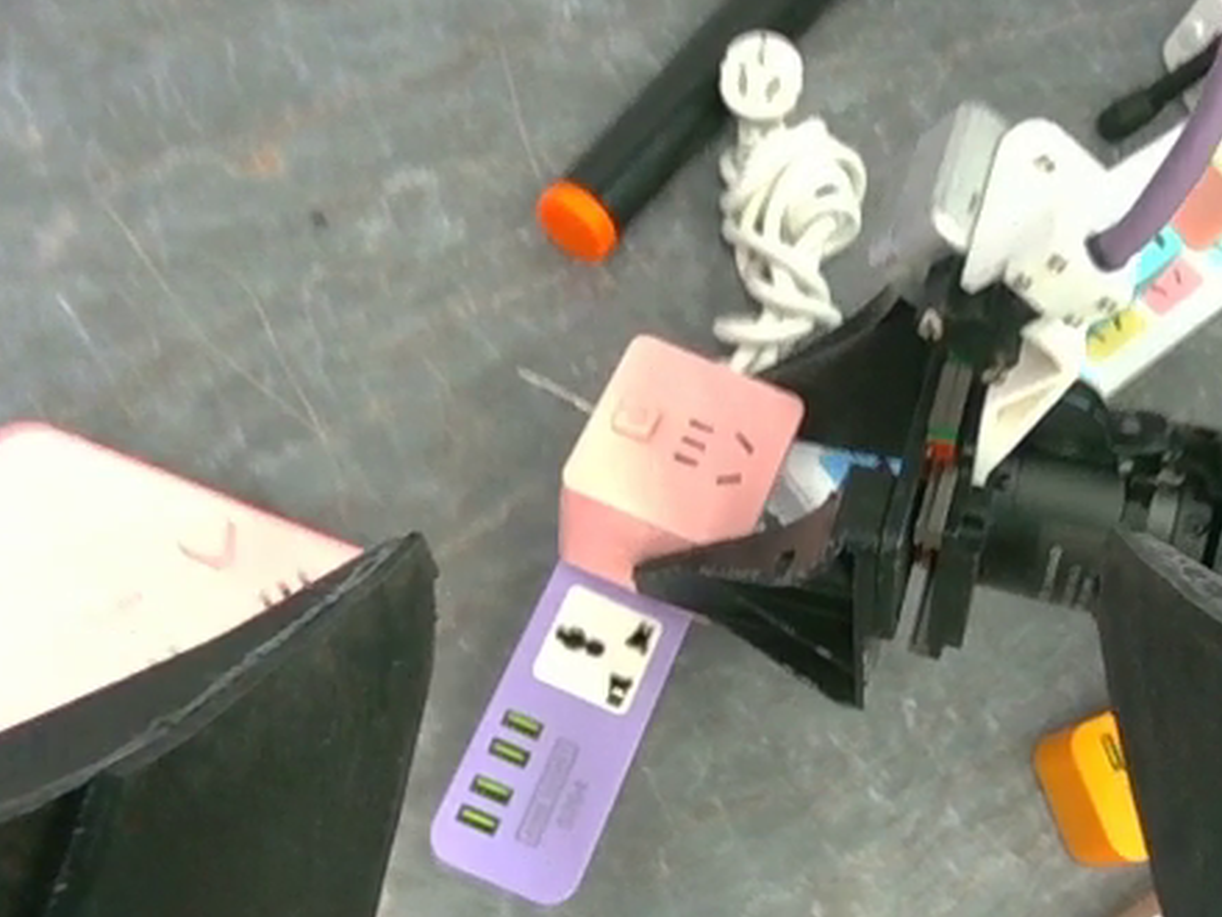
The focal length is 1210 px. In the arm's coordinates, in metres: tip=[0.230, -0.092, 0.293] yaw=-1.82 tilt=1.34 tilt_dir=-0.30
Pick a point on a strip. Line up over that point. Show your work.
Strip: at (562, 729)
Where the gripper would land: (597, 827)
Error right in the image ≈ -0.013 m
Error up in the image ≈ 0.029 m
Image right, in the arm's axes = (cos(yaw), sin(yaw)) = (cos(-1.82), sin(-1.82)) = (-0.247, -0.969)
Image up, in the arm's axes = (-sin(yaw), cos(yaw)) = (0.969, -0.247)
Move = error right × image right + error up × image up = -0.013 × (-0.247, -0.969) + 0.029 × (0.969, -0.247) = (0.031, 0.005) m
Target = tip + move = (0.230, -0.092) + (0.031, 0.005) = (0.261, -0.087) m
Distance to move = √(0.031² + 0.005²) = 0.031 m
Already lined up (within 0.02 m)? 0.031 ≥ 0.02, so no
